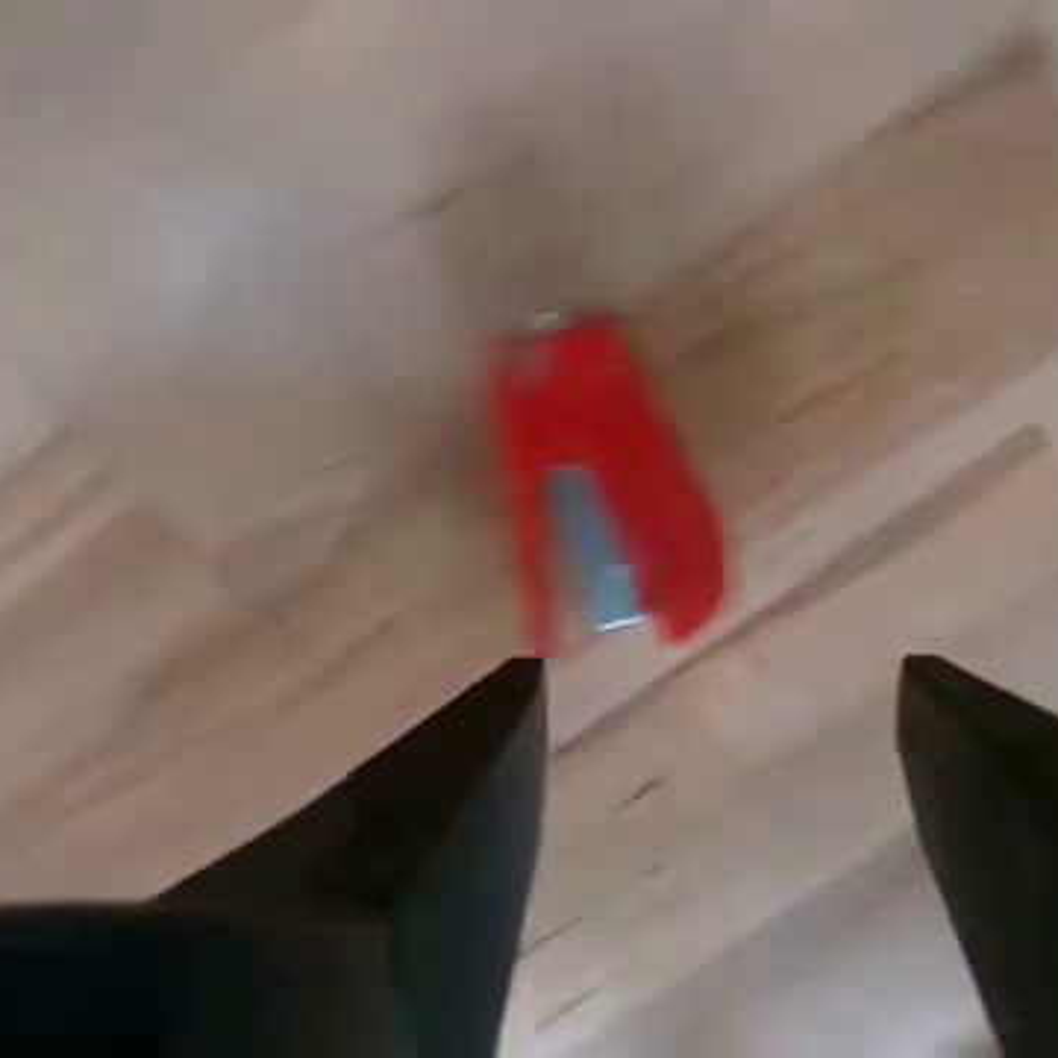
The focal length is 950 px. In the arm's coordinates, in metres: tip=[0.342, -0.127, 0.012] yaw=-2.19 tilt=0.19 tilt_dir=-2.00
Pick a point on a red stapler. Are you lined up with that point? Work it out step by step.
Red stapler: pixel (601, 483)
Spot straight below the gripper: (691, 610)
Offset right in the picture ~ -0.015 m
Offset up in the picture ~ 0.024 m
Picture right, in the arm's axes = (cos(yaw), sin(yaw)) = (cos(-2.19), sin(-2.19)) = (-0.580, -0.814)
Picture up, in the arm's axes = (-sin(yaw), cos(yaw)) = (0.814, -0.580)
Move = offset right * picture right + offset up * picture up = -0.015 * (-0.580, -0.814) + 0.024 * (0.814, -0.580) = (0.028, -0.002) m
New position = tip + move = (0.342, -0.127) + (0.028, -0.002) = (0.370, -0.129) m
Length of the move = sqrt(0.028**2 + (-0.002)**2) = 0.028 m
Lined up (within 0.02 m)? 0.028 >= 0.02, so no
